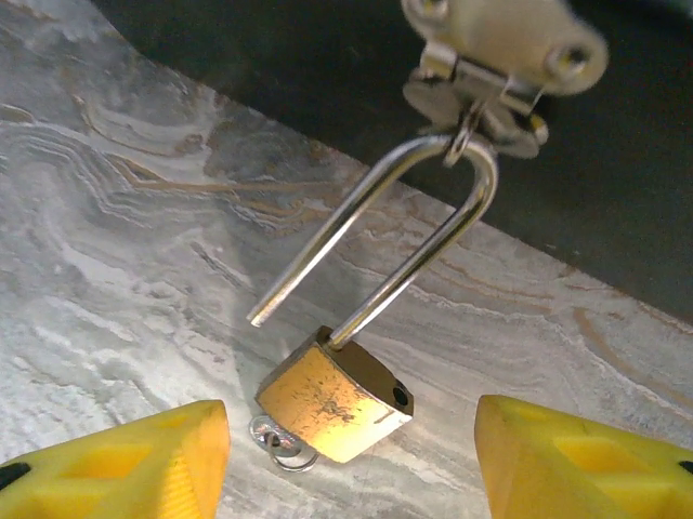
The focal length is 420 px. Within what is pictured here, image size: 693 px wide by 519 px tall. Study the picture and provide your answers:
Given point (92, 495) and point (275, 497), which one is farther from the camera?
point (275, 497)

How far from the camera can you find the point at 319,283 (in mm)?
122

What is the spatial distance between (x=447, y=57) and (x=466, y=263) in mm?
75

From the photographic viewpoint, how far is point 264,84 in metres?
0.107

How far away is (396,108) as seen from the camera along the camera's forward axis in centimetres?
8.2

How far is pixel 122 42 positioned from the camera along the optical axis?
0.461ft

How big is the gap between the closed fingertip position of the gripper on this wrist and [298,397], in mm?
14

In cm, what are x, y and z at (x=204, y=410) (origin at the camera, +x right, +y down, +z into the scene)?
(-2.9, 3.0, 8.4)

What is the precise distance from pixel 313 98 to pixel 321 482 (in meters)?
0.100

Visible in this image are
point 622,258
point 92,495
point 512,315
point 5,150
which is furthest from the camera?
point 5,150

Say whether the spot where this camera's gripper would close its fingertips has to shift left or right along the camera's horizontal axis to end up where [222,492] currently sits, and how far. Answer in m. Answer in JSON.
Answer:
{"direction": "left", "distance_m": 0.036}

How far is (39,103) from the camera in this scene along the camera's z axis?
0.462 feet

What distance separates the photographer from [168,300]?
0.126 meters

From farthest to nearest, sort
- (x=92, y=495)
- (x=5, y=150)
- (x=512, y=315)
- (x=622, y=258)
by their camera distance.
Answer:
(x=5, y=150), (x=512, y=315), (x=622, y=258), (x=92, y=495)

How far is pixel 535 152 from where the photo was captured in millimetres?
63

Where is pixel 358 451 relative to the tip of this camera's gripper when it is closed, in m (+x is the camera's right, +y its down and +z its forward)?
(0.002, 0.012, 0.011)

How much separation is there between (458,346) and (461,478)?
0.113 feet

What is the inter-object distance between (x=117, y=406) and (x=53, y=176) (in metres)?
0.077

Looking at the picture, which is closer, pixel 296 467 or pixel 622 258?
pixel 622 258

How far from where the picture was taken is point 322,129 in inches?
4.54

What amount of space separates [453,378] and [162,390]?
3.27 inches

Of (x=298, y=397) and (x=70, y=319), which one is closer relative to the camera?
(x=298, y=397)

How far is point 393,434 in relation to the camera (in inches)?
4.49

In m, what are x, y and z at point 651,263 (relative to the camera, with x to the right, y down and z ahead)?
(0.063, 0.001, 0.087)

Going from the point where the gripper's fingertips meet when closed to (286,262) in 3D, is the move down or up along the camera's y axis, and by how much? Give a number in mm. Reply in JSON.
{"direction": "up", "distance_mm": 35}

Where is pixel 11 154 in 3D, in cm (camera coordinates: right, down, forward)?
(-11.2, -3.5, 14.0)
